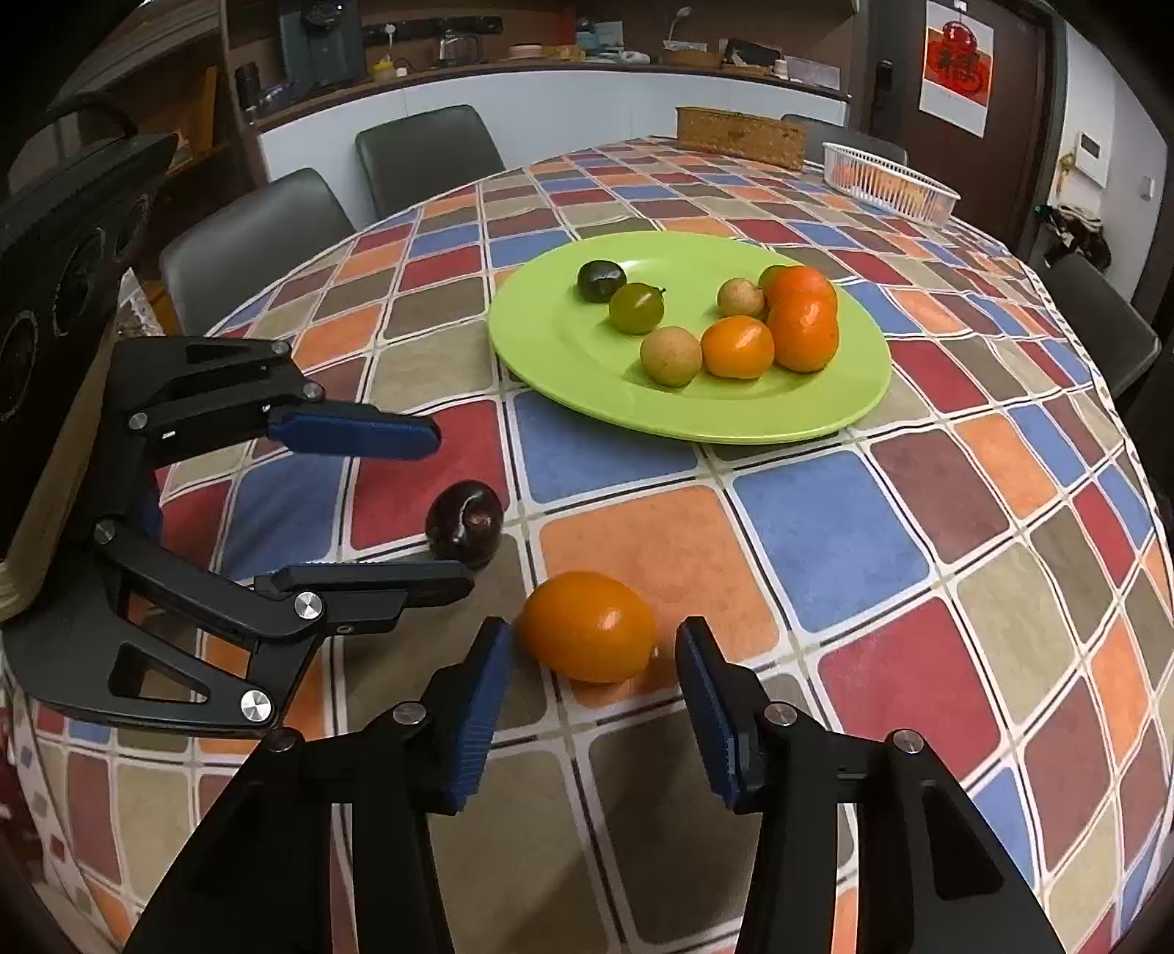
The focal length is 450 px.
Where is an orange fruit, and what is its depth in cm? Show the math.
Location: (580, 624)
Edge pixels: (529, 597), (650, 658)
Size in the image = √((650 − 529)² + (658 − 597)²) = 136 px
Physical size ≈ 3.6 cm
Distance from the camera = focal length × physical size ÷ size in the image = 450 × 3.6 ÷ 136 = 11.9 cm
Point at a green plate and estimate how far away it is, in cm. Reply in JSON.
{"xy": [560, 343], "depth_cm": 21.5}
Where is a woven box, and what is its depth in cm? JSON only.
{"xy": [711, 130], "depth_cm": 63.0}
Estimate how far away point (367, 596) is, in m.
0.104
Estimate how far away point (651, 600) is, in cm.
14.4
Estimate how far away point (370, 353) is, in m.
0.243
